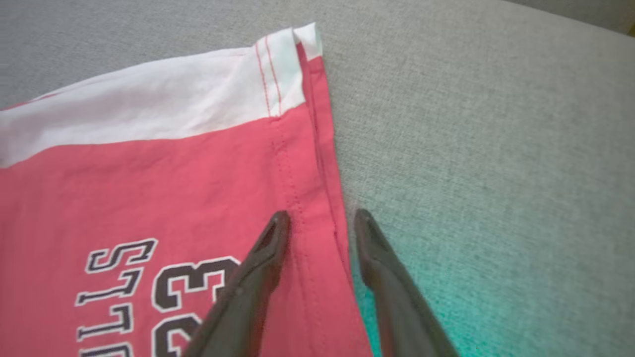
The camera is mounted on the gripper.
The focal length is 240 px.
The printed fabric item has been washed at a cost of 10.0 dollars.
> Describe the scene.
A red and white piece of fabric with dark, white-outlined lettering lies on a plain grey-green surface. Two blurry dark gripper fingers reach in from the bottom, around the fabric's edge. The surface has a teal tint near the bottom.
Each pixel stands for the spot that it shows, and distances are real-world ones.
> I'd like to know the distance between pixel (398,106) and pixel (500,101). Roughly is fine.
49 millimeters.
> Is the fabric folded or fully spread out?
Folded
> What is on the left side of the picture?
A red and white cloth, likely a garment
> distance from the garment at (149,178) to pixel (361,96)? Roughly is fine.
110 millimeters.
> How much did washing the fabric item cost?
Washing it cost 10.0 dollars.
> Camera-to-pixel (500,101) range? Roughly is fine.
115 millimeters.
